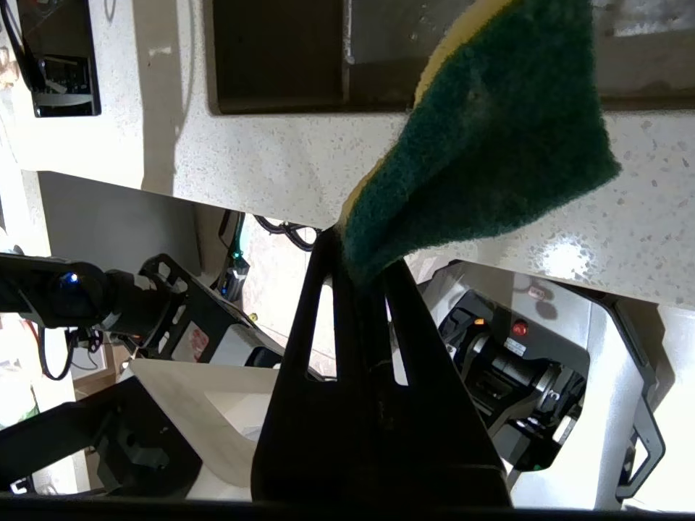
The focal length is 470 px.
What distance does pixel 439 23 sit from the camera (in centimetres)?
52.7

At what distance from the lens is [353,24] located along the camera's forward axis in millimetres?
614

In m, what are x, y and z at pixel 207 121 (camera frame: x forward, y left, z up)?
(0.503, 0.156, 0.154)

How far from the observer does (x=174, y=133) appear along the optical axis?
0.552 meters

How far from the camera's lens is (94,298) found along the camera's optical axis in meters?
0.562

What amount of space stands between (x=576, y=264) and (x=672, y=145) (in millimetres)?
79

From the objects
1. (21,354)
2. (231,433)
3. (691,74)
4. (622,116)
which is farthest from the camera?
(21,354)

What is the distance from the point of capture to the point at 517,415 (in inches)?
39.54

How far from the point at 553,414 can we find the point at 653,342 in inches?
10.60

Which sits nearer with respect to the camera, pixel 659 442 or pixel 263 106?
pixel 263 106

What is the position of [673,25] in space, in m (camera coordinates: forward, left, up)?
(0.397, -0.264, 0.191)

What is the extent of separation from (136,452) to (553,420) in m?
1.017

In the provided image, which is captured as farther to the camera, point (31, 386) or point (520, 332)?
point (31, 386)

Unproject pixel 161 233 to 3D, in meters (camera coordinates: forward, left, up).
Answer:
(2.088, 0.863, 0.127)

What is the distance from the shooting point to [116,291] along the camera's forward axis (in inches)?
23.24

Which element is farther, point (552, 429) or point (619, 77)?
point (552, 429)

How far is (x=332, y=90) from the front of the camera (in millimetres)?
642

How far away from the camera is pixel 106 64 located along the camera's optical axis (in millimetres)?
636

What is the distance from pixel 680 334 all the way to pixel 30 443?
1193mm

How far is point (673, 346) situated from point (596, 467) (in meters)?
0.334

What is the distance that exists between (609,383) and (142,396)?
2.815ft

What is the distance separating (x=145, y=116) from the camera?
590 mm

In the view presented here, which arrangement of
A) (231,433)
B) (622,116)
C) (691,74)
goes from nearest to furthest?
(622,116), (231,433), (691,74)
